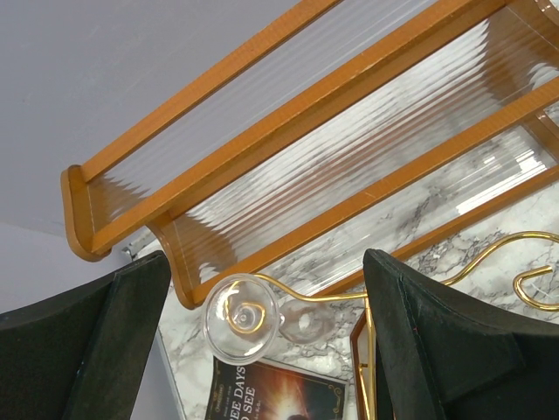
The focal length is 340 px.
Input: The spot at pixel (500, 70) vs the spot at pixel (313, 161), which is nearer the lens?
Output: the spot at pixel (500, 70)
Input: between the spot at pixel (372, 115) and the spot at pixel (512, 308) which is further from camera
Output: the spot at pixel (372, 115)
Input: Order the spot at pixel (74, 101) and the spot at pixel (297, 43) by distance to the camera: which is closest?
Output: the spot at pixel (297, 43)
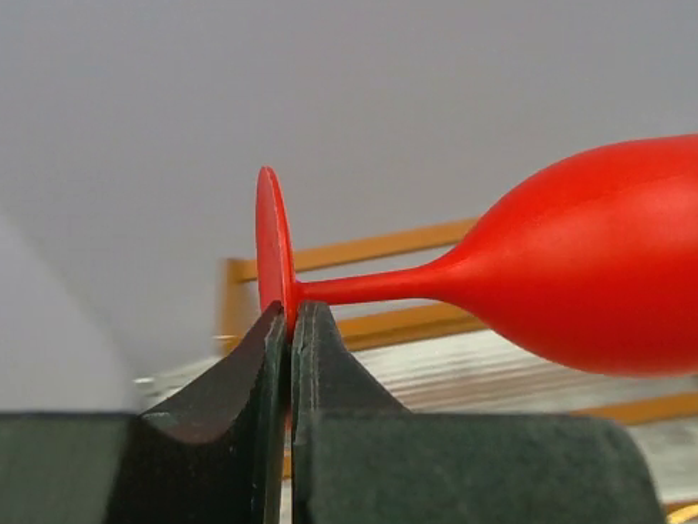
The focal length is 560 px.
Input: The spot at pixel (426, 102) vs the spot at pixel (368, 217), which is nearer the lens?
Output: the spot at pixel (426, 102)
Input: between the spot at pixel (678, 484) and the spot at pixel (436, 361) which is further from camera
Output: the spot at pixel (436, 361)
Input: Order the spot at pixel (207, 199) and the spot at pixel (132, 326) by distance to the camera: which is closest?
Output: the spot at pixel (207, 199)
